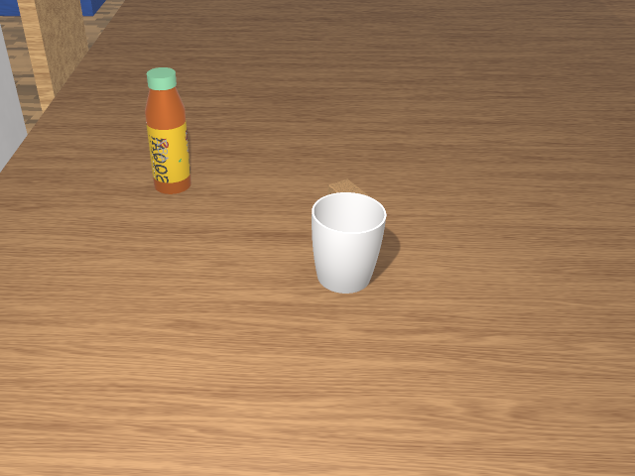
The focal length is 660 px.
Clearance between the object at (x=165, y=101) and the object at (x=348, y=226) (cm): 19.4
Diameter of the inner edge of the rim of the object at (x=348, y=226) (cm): 6.2
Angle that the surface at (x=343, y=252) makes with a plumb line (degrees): 4
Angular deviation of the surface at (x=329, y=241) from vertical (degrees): 2
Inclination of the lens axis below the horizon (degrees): 36
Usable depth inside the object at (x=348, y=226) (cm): 7.0
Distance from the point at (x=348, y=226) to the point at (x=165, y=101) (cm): 23.4
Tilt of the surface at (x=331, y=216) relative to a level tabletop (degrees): 86
